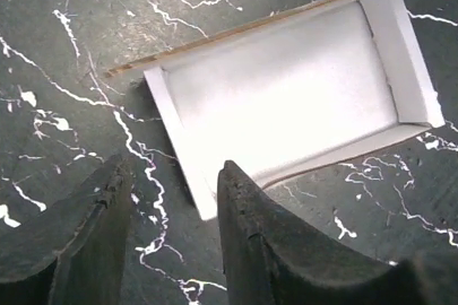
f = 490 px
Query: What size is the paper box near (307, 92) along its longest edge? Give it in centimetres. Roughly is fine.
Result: 14 cm
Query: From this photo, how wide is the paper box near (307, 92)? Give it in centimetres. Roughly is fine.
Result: 8 cm
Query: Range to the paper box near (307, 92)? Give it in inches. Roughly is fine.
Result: 10 in
